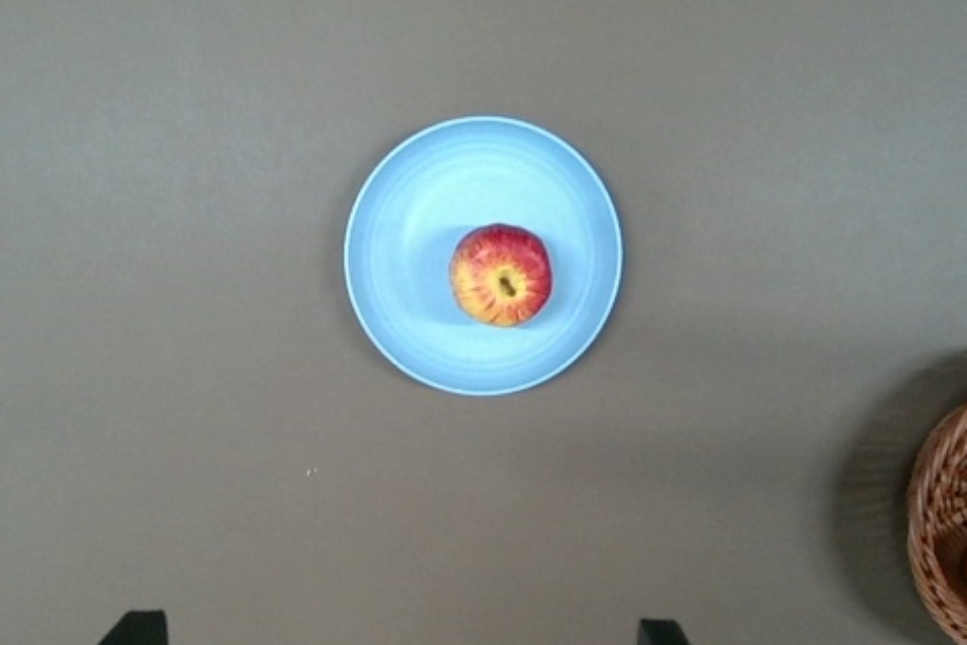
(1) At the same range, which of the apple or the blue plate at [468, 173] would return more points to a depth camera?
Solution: the blue plate
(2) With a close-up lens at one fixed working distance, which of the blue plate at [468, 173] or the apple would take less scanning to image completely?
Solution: the apple
